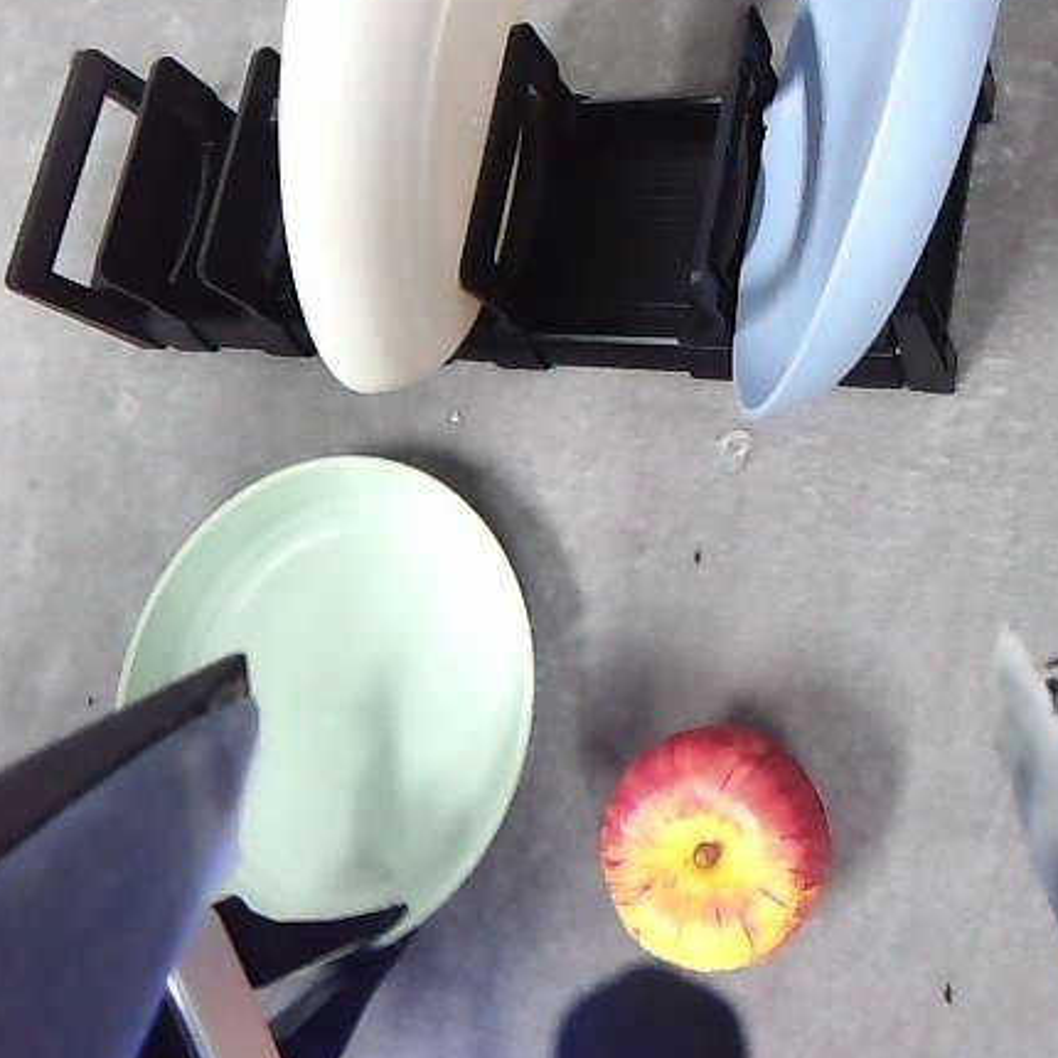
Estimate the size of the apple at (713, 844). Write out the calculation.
Real size: about 6.6 cm
Opposite edges: (661, 741), (767, 952)
Apparent size = sqrt((767 - 661)^2 + (952 - 741)^2) = 236 px
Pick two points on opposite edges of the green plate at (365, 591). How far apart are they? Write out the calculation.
Real size: about 19.2 cm
Opposite edges: (238, 496), (457, 884)
Apparent size = sqrt((457 - 238)^2 + (884 - 496)^2) = 446 px
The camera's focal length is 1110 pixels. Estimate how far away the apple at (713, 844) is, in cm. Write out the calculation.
Distance = focal length * real size / apparent size = 1110 * 6.6 / 236 = 31.0 cm
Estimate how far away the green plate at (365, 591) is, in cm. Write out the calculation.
Distance = focal length * real size / apparent size = 1110 * 19.2 / 446 = 47.8 cm
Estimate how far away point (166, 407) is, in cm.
54.3
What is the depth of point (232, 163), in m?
0.453
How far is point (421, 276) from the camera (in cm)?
35.5
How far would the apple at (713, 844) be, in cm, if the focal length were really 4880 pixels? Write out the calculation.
Distance = focal length * real size / apparent size = 4880 * 6.6 / 236 = 136.5 cm
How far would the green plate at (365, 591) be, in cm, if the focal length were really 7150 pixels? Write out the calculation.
Distance = focal length * real size / apparent size = 7150 * 19.2 / 446 = 307.8 cm
